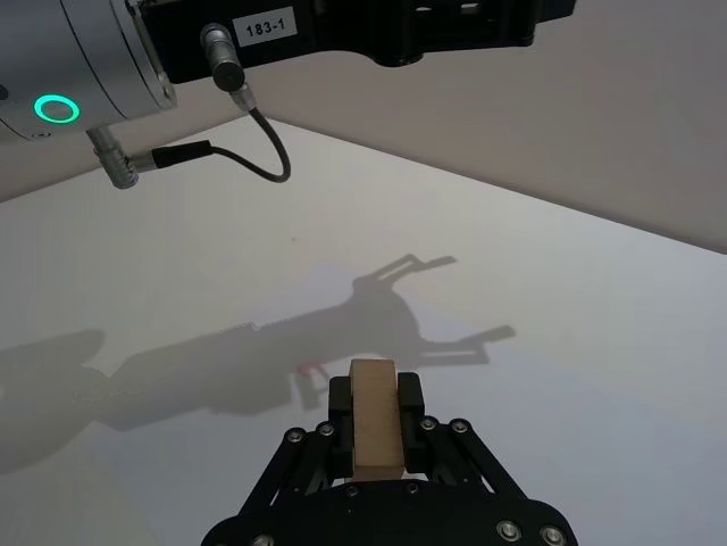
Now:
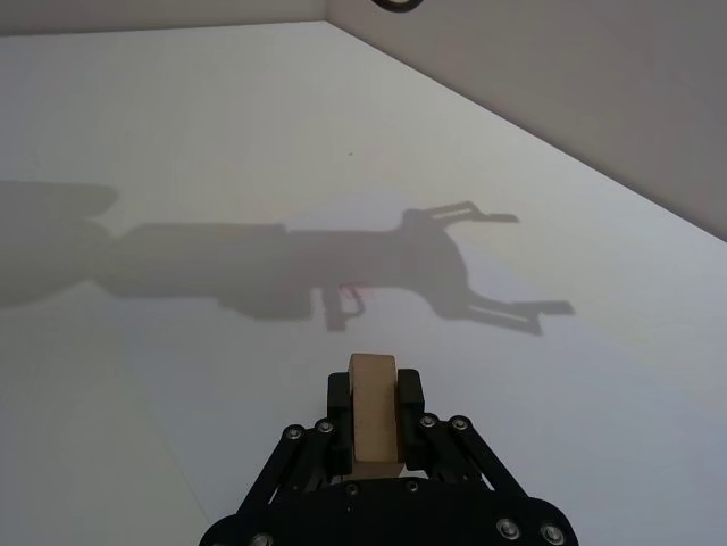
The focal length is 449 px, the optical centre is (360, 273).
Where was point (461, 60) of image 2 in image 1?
[378, 124]
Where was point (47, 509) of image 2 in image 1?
out of view
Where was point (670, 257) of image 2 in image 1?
[587, 260]
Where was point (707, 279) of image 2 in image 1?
[621, 271]
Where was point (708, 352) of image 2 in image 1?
[631, 338]
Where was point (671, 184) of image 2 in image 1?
[581, 189]
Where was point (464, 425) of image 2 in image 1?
on the gripper
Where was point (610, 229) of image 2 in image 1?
[532, 248]
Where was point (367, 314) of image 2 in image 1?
hidden
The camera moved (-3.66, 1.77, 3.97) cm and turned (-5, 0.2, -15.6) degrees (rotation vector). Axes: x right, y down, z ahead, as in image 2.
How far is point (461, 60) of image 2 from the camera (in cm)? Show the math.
In image 1: (378, 124)
Lens distortion: small
With the camera's turn undone = (378, 124) rotated by (5, -0.2, 15.6) degrees = (423, 90)
Disparity in x = 423 − 461 = -38 px
Pixels from centre = 423 − 360 = 63 px
Depth = (focal length × move right − pixels from centre × move ahead) ÷ disparity = (449 × (-3.66) − 63 × 3.97) ÷ (-38) = (-1643.34 − 250.11) ÷ (-38) = -1893.45 ÷ (-38) = 49.8 cm
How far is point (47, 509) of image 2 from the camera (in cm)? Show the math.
In image 1: out of view, so can't triangulate
Estimated depth ≈ 18.0 cm
